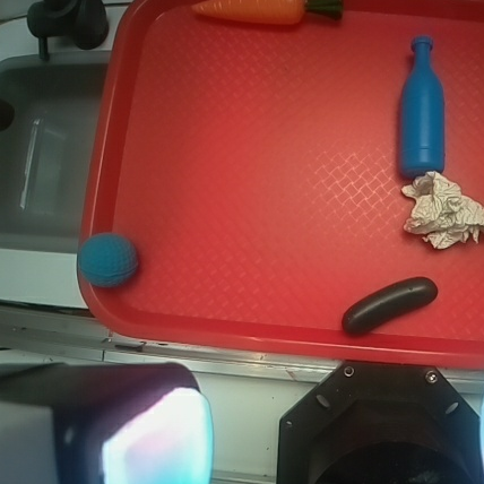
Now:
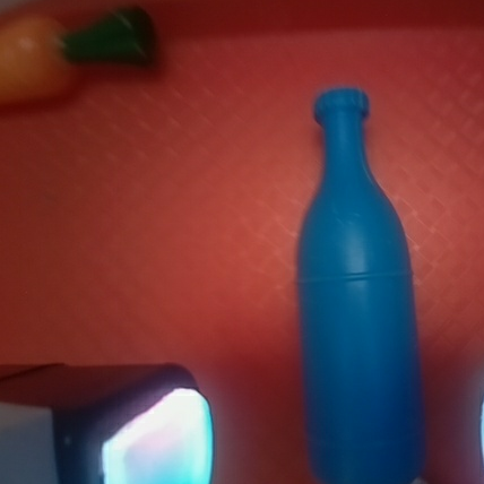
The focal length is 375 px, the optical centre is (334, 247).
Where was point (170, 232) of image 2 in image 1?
[328, 86]
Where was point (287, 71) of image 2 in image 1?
[387, 26]
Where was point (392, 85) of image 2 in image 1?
[432, 37]
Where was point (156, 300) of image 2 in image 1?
[319, 114]
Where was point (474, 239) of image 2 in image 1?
[461, 105]
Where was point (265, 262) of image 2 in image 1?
[369, 104]
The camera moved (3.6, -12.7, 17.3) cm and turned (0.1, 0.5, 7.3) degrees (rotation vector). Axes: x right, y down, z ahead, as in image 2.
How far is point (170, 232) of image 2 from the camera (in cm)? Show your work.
In image 1: (328, 86)
Lens distortion: small
Corrected for the turn = (328, 86) rotated by (-0.1, -0.5, -7.3) degrees = (304, 89)
Shift in y = 89 − 232 = -143 px
Pixels from centre = 89 − 247 = -158 px
Depth = (focal length × move down − pixels from centre × move ahead) ÷ shift = (375 × (-12.7) − (-158) × 17.3) ÷ (-143) = (-4762.5 − (-2733.4)) ÷ (-143) = -2029.1 ÷ (-143) = 14.2 cm
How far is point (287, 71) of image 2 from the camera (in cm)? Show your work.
In image 1: (387, 26)
Lens distortion: too large to triangulate
Estimated depth ≈ 14.2 cm
